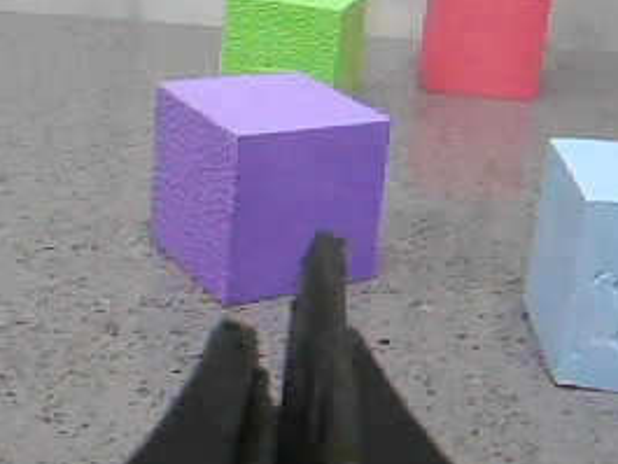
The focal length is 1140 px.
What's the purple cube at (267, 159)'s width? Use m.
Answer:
0.081
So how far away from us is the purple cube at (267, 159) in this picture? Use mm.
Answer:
361
